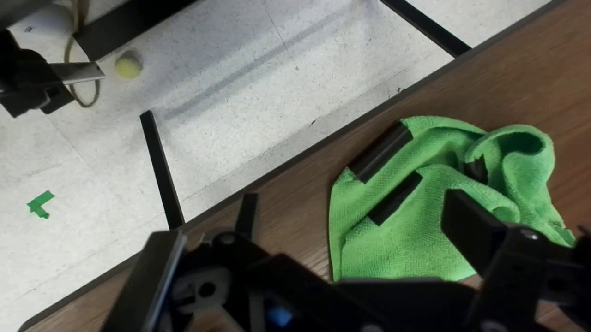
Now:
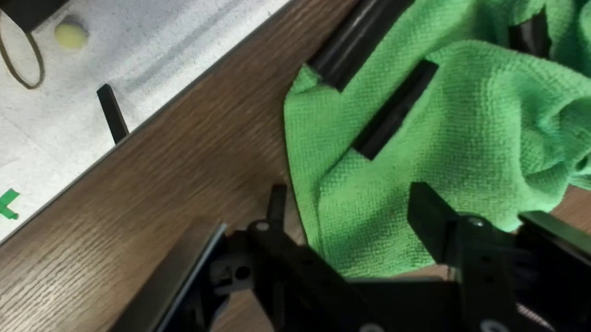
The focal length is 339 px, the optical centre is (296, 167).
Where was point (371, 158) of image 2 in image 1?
[379, 225]
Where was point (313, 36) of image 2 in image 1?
[353, 151]
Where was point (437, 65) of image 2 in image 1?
[422, 176]
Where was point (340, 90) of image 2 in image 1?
[364, 183]
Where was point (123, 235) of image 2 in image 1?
hidden
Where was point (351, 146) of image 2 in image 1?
[367, 215]
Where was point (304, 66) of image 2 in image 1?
[346, 168]
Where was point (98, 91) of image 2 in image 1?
[141, 116]
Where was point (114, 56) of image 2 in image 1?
[160, 88]
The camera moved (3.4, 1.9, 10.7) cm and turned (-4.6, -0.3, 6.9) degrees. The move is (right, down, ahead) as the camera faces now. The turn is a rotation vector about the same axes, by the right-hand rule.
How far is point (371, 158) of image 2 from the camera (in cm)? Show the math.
In image 1: (379, 225)
Lens distortion: small
With the camera's turn undone = (379, 225) rotated by (4.6, 0.3, -6.9) degrees = (385, 187)
Disparity in y = 187 − 158 = 29 px
Pixels from centre = 187 − 167 = 20 px
Depth = (focal length × move down − pixels from centre × move ahead) ÷ disparity = (339 × 1.9 − 20 × 10.7) ÷ 29 = (644.1 − 214) ÷ 29 = 430.1 ÷ 29 = 14.8 cm
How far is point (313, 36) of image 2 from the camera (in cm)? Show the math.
In image 1: (353, 151)
Lens distortion: small
With the camera's turn undone = (353, 151) rotated by (4.6, 0.3, -6.9) degrees = (351, 117)
Disparity in y = 117 − 36 = 81 px
Pixels from centre = 117 − 167 = -50 px
Depth = (focal length × move down − pixels from centre × move ahead) ÷ disparity = (339 × 1.9 − (-50) × 10.7) ÷ 81 = (644.1 − (-535)) ÷ 81 = 1179.1 ÷ 81 = 14.6 cm
